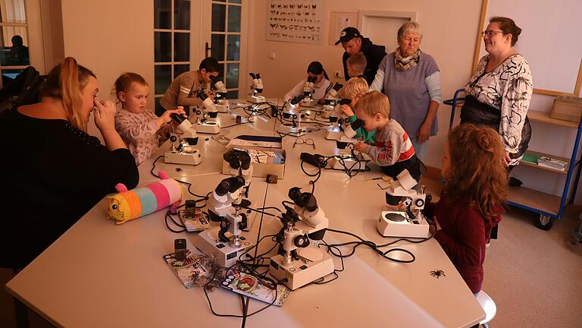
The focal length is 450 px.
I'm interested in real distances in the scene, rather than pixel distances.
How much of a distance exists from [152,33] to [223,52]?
1.24 meters

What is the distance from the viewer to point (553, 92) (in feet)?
12.8

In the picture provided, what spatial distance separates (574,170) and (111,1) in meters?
4.54

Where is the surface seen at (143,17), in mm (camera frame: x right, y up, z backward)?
(-1519, 1503, -4645)

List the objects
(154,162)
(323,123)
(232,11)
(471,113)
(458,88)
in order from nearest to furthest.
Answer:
(154,162) < (471,113) < (323,123) < (458,88) < (232,11)

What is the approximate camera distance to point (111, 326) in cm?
119

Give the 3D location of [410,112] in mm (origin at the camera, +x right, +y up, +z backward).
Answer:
(959, 411, -3619)

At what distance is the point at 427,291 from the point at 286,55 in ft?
15.9

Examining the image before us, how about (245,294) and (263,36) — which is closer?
(245,294)

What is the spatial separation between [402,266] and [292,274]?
1.43 feet

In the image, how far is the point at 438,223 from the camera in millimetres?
1896

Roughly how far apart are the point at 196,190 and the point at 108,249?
61cm

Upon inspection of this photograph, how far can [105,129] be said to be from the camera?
2045 millimetres

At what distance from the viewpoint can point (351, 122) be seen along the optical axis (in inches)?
112

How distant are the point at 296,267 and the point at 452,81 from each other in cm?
365

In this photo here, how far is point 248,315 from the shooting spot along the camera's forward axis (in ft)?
4.16

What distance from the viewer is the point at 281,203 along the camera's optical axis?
201cm

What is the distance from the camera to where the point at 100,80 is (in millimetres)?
4328

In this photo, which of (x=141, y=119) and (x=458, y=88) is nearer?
(x=141, y=119)

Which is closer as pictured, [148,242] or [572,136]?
[148,242]

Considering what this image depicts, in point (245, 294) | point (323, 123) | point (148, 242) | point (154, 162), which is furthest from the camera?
point (323, 123)

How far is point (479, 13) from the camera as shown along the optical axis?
4.24 m

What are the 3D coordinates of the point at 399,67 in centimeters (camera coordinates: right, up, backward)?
(85, 75, -351)
